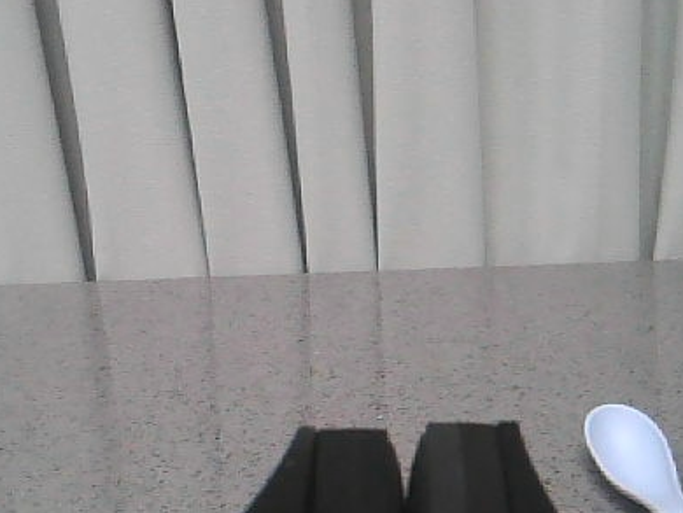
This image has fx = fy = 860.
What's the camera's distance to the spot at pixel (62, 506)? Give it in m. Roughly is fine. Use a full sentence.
The depth of the spot at pixel (62, 506) is 0.41 meters.

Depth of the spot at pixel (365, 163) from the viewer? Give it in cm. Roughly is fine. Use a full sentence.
The z-distance from the camera to the spot at pixel (365, 163) is 71 centimeters.

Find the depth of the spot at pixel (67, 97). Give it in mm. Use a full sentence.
In this image, the depth of the spot at pixel (67, 97) is roughly 731 millimeters.

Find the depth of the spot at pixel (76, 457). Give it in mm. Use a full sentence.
The range from the camera to the spot at pixel (76, 457) is 451 millimeters.

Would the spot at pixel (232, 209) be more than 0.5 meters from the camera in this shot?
Yes.

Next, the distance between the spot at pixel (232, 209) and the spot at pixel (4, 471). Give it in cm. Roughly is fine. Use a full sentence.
The direct distance between the spot at pixel (232, 209) and the spot at pixel (4, 471) works out to 33 centimeters.

